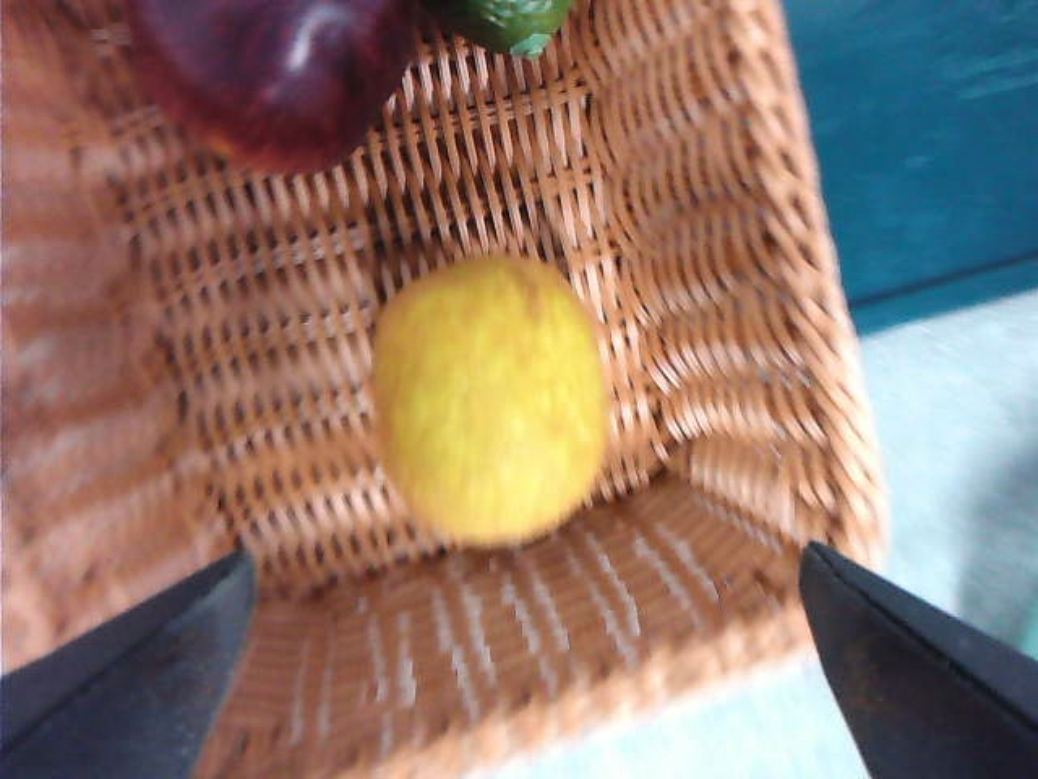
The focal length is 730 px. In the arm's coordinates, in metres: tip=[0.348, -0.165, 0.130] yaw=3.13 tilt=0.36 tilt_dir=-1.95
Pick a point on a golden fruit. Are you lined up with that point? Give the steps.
Golden fruit: at (492, 398)
Going straight down, the gripper lands at: (508, 514)
Offset right in the picture ≈ -0.004 m
Offset up in the picture ≈ 0.027 m
Picture right, in the arm's axes = (cos(yaw), sin(yaw)) = (cos(3.13), sin(3.13)) = (-1.000, 0.012)
Picture up, in the arm's axes = (-sin(yaw), cos(yaw)) = (-0.012, -1.000)
Move = offset right × picture right + offset up × picture up = -0.004 × (-1.000, 0.012) + 0.027 × (-0.012, -1.000) = (0.004, -0.027) m
New position = tip + move = (0.348, -0.165) + (0.004, -0.027) = (0.352, -0.192) m
Distance to move = √(0.004² + (-0.027)²) = 0.027 m
Lined up (within 0.02 m)? 0.027 ≥ 0.02, so no
